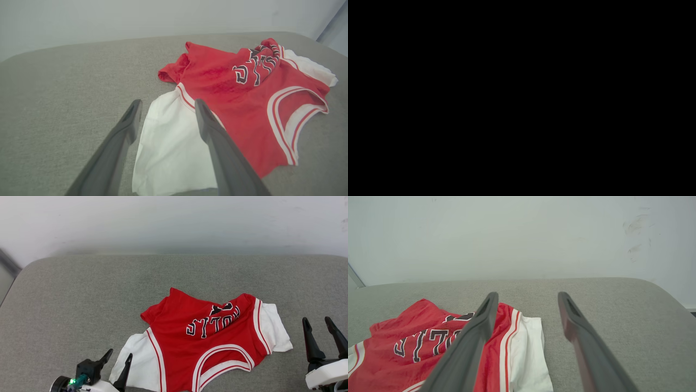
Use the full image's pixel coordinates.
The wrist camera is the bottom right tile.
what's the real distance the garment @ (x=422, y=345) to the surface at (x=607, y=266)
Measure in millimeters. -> approximately 655 millimeters
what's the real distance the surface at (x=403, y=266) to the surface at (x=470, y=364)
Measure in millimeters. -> approximately 897 millimeters
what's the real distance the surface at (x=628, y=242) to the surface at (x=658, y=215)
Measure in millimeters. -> approximately 125 millimeters
